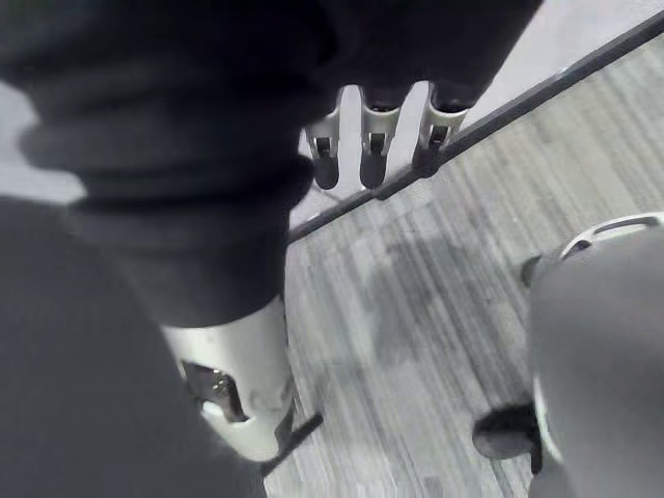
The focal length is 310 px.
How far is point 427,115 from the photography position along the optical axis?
0.126 meters

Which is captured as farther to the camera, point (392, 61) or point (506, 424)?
point (506, 424)

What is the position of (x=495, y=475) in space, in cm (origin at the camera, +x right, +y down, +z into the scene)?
(29.6, 37.4, 54.0)

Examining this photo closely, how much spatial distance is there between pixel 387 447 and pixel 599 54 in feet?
2.500

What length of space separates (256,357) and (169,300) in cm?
2.5

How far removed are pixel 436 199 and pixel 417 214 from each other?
46 millimetres

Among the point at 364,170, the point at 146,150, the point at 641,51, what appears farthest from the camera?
the point at 641,51

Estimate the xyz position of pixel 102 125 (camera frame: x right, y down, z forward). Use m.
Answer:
(-0.032, -0.019, 0.045)

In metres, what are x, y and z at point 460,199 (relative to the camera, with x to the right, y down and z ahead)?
(0.269, -0.119, 0.623)

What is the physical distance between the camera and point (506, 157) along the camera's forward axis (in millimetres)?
595

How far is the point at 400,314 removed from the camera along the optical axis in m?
0.650

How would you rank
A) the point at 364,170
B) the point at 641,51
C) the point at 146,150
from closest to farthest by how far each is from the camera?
the point at 146,150, the point at 364,170, the point at 641,51

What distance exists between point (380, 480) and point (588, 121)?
76.9 centimetres

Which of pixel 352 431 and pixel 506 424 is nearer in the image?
pixel 506 424

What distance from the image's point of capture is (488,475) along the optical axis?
54.5 centimetres

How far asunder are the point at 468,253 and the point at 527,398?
0.878 ft

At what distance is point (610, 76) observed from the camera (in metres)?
0.533

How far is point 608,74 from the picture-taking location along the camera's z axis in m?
0.536

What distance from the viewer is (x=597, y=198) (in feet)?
1.712

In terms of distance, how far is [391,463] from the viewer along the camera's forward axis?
62.2cm

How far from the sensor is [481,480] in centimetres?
54.8

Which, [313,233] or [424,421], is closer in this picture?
[424,421]

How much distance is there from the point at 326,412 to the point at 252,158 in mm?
745
